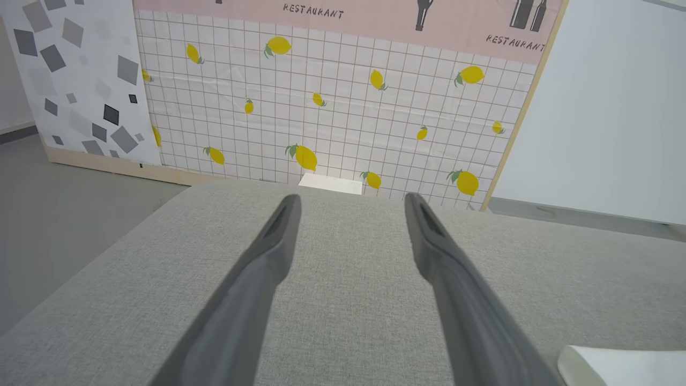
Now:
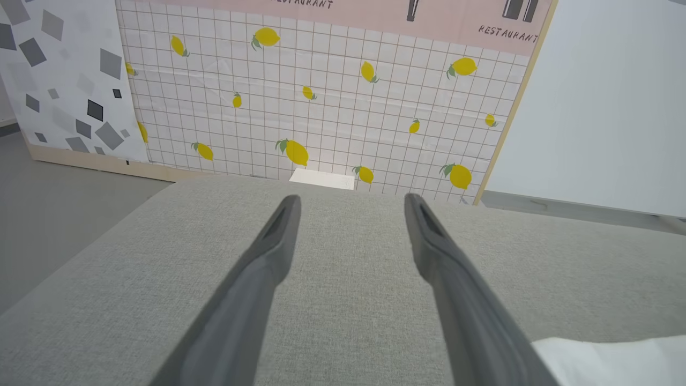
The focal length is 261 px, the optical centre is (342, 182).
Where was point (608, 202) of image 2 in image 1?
[616, 210]
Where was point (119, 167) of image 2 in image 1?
[132, 170]
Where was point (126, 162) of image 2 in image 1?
[140, 165]
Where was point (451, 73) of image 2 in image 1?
[459, 81]
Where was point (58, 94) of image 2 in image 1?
[75, 98]
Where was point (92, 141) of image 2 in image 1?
[107, 144]
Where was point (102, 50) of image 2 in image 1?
[119, 57]
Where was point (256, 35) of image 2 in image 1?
[269, 43]
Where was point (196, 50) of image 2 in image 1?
[210, 58]
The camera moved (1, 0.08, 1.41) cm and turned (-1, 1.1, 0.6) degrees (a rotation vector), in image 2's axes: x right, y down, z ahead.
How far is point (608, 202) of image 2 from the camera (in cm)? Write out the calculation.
Same point in image 1: (616, 210)
Lens distortion: too large to triangulate
Depth by eye ≈ 112.9 cm
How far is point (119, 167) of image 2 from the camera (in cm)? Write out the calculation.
Same point in image 1: (132, 170)
Lens distortion: small
Corrected for the turn = (132, 170) rotated by (1, -1.1, -0.6) degrees = (123, 167)
Parallax in x = 123 - 119 = 4 px, too small to triangulate
Depth by eye ≈ 103.9 cm
